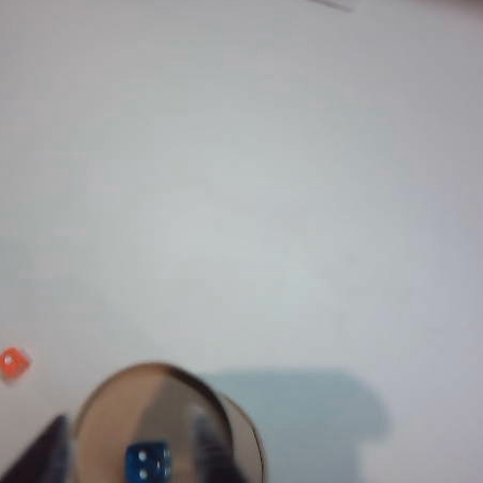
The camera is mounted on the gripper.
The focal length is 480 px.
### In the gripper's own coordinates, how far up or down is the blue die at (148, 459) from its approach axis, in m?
The TCP, moving up or down in the gripper frame to center on the blue die at (148, 459), needs to go 0.056 meters down.

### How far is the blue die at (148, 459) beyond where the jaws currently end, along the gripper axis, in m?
Projected onto the approach axis, the distance from the fingertips to the blue die at (148, 459) comes to 0.027 meters.

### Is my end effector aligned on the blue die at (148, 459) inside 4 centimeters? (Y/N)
N

